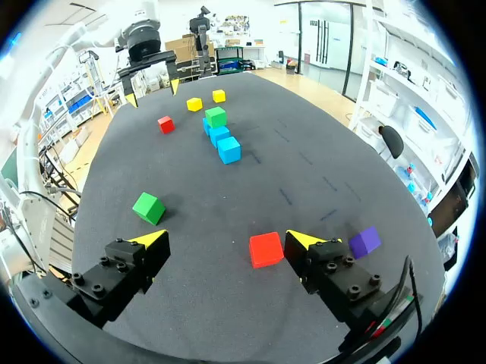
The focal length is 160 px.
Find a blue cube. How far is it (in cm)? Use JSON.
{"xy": [228, 147], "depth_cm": 25.1}
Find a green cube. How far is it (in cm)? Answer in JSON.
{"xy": [147, 206], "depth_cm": 18.6}
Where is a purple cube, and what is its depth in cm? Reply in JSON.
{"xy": [361, 249], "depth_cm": 13.4}
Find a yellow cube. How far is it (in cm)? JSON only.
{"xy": [194, 104], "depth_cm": 40.0}
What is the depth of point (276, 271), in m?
0.154
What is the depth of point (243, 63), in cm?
331.0
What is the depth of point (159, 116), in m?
0.421
